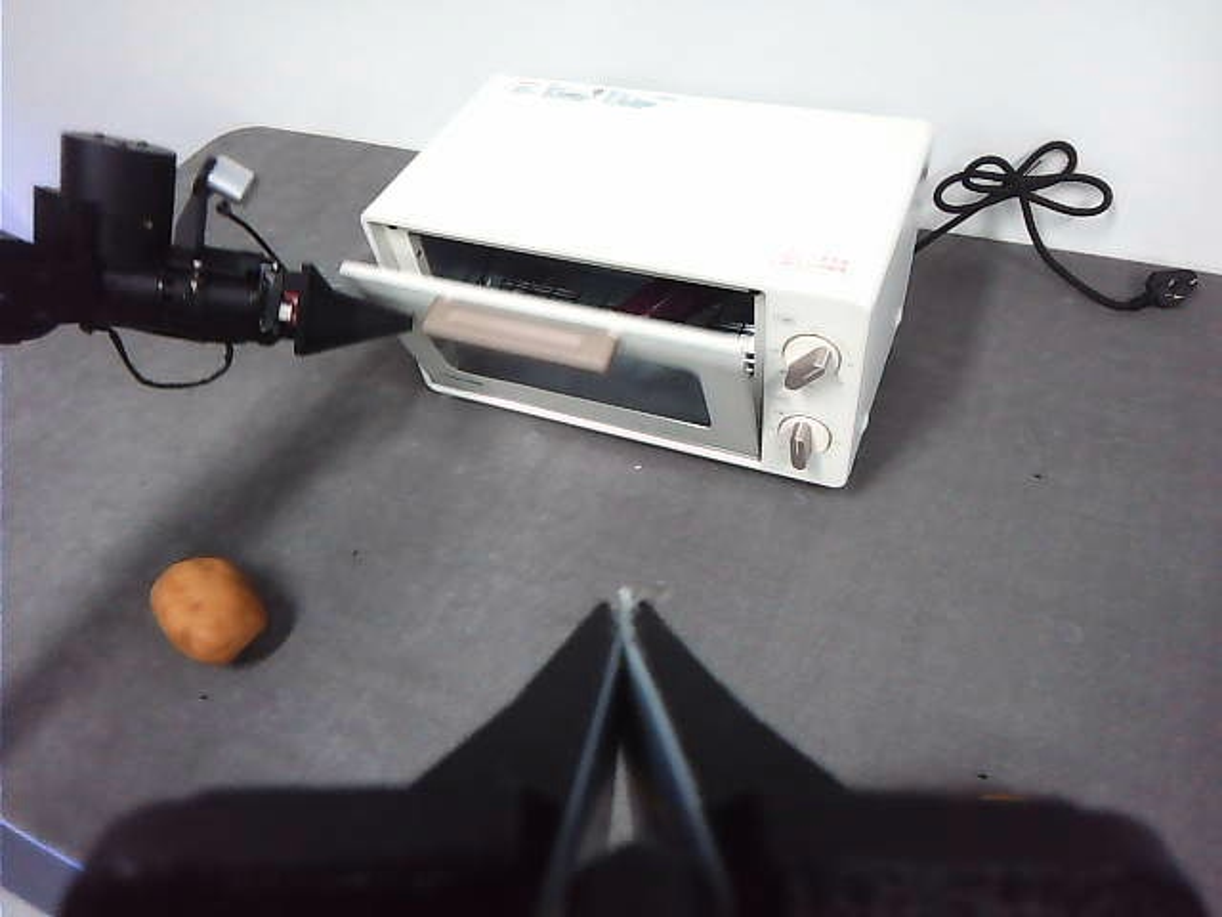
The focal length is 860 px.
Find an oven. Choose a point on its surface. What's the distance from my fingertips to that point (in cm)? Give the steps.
Where the fingertips would meet: pixel (625, 621), depth ≈ 13.4 cm
Oven: pixel (650, 182), depth ≈ 60.1 cm
Forward = object depth − fingertip depth = 60.1 − 13.4 = 46.7 cm
Right of the fingertips ≈ 1.7 cm
Down from the fingertips ≈ -21.7 cm
Straight-line distance = √(forward² + right² + down²) = √(46.7² + 1.7² + (-21.7)²) = 51.5 cm
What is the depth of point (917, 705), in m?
0.551
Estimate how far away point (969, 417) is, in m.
0.701
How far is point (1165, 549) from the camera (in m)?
0.608
